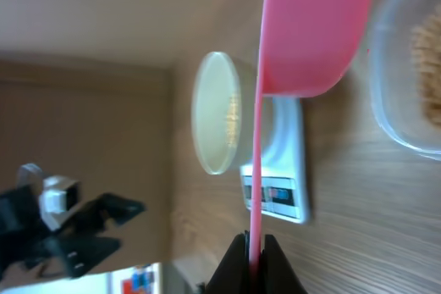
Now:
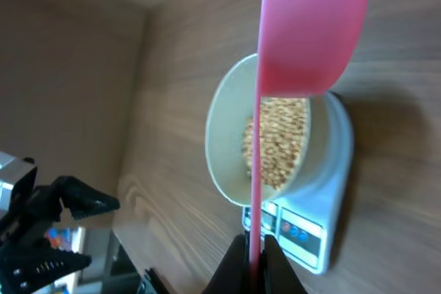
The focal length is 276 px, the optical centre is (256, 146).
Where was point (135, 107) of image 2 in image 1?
[172, 149]
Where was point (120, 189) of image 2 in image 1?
[172, 222]
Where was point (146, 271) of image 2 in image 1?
[198, 286]
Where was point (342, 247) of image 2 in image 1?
[314, 193]
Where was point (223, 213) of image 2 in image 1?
[238, 206]
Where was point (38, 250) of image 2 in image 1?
[84, 238]
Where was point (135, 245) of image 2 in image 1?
[190, 268]
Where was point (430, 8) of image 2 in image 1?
out of view
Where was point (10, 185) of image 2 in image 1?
[62, 193]
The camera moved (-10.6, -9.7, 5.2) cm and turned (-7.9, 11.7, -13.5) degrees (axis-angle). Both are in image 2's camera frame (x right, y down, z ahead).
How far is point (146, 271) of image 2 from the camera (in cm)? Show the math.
In image 1: (198, 286)
Lens distortion: small
Corrected for the turn = (198, 286) rotated by (7.9, -11.7, 13.5) degrees = (113, 226)
Shift in y = 226 - 271 = -45 px
Pixels from centre = 226 - 146 = 80 px
Depth = (focal length * move down - pixels from centre * move ahead) / shift = (276 * (-9.7) - 80 * 5.2) / (-45) = (-2677.2 - 416) / (-45) = -3093.2 / (-45) = 68.7 cm
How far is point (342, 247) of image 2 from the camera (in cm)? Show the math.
In image 1: (314, 193)
Lens distortion: small
Corrected for the turn = (314, 193) rotated by (7.9, -11.7, 13.5) degrees = (249, 159)
Shift in x = 249 - 342 = -93 px
Pixels from centre = 249 - 256 = -7 px
Depth = (focal length * move right - pixels from centre * move ahead) / shift = (276 * (-10.6) - (-7) * 5.2) / (-93) = (-2925.6 - (-36.4)) / (-93) = -2889.2 / (-93) = 31.1 cm
